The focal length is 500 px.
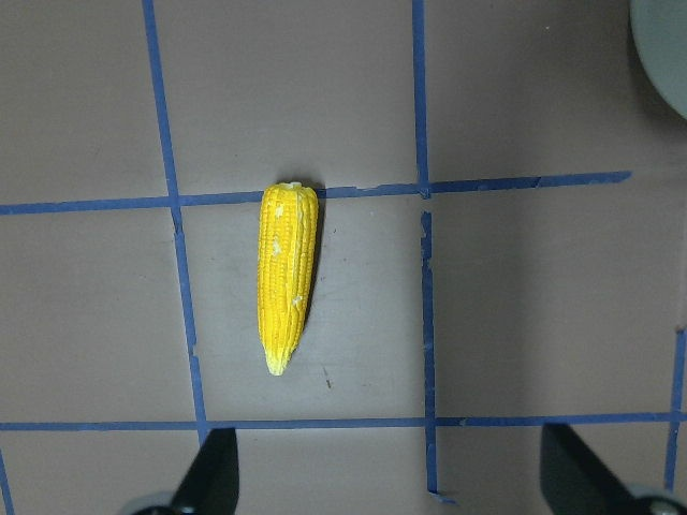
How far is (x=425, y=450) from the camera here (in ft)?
1.68

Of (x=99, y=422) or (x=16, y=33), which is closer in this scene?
(x=16, y=33)

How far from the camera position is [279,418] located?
0.52 meters

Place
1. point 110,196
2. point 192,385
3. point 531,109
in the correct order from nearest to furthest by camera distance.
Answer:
point 531,109 → point 110,196 → point 192,385

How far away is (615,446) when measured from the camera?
497 mm

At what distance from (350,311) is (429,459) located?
0.18 metres

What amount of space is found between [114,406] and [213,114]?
1.051ft

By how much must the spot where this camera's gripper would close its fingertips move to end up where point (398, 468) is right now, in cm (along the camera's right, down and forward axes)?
(4.2, 16.0, 35.7)

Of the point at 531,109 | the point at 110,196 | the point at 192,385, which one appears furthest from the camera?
the point at 192,385

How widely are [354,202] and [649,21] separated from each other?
275 mm

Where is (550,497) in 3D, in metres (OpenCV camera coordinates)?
(0.057, 0.067, 0.140)

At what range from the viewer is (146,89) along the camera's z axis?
0.45m

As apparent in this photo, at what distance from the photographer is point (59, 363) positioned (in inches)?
20.39

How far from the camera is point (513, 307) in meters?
0.47

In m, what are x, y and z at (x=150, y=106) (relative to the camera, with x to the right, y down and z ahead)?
(-0.179, -0.140, 0.457)

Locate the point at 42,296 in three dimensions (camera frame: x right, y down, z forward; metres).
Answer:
(-0.308, 0.038, 0.504)

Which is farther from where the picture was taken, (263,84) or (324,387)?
(324,387)

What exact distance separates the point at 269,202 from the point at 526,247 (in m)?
0.24

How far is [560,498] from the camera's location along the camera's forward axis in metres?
0.13

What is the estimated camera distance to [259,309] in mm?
453

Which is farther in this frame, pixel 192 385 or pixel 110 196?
pixel 192 385

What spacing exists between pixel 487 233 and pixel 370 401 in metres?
0.20

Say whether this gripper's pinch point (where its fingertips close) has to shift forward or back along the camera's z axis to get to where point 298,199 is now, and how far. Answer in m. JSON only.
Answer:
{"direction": "forward", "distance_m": 0.261}

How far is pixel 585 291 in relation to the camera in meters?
0.47

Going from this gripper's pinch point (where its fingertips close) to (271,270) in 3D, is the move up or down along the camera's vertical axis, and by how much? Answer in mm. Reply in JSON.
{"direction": "up", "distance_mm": 47}

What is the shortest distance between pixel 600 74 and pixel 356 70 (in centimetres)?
20.9

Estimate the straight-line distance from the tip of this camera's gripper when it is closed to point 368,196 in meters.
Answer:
0.32
